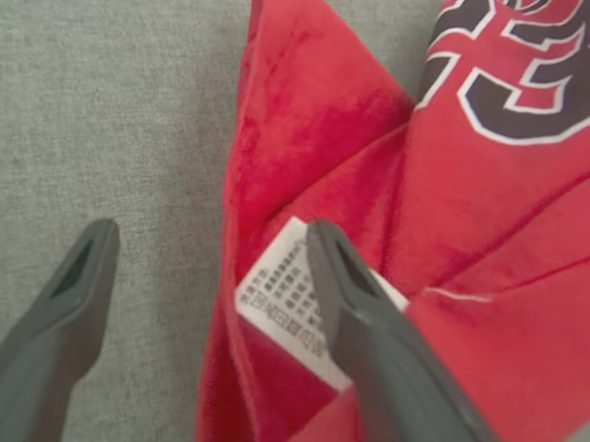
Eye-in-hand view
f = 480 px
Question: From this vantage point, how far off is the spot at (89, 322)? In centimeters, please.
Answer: About 7.9cm

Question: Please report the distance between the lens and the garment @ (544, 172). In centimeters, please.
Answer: About 14.9cm

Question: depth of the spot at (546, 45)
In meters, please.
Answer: About 0.190m

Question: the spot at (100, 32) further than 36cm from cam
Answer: No

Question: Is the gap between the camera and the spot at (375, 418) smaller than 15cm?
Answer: Yes

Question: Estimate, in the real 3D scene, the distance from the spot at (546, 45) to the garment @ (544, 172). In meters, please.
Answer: About 0.068m

